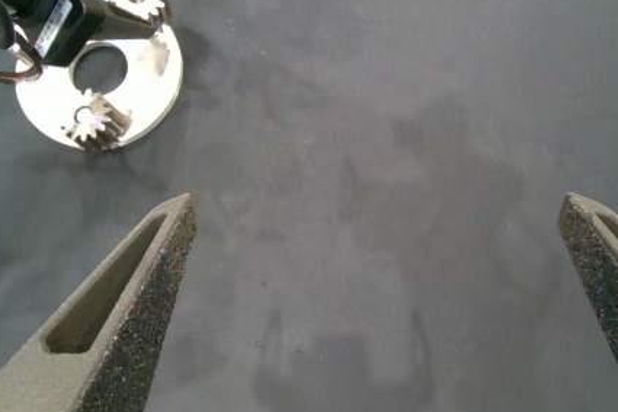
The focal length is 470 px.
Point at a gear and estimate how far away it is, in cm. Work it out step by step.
Position in the image: (96, 128)
Edge pixels: (80, 144), (110, 105)
Span in pixels = √((110 − 80)² + (144 − 105)²) = 49 px
True span ≈ 3.8 cm
Depth = focal length × true span / span in pixels = 470 × 3.8 / 49 = 36.4 cm
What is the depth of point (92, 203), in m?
0.379
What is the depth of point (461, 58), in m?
0.398
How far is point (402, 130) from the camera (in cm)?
38.7
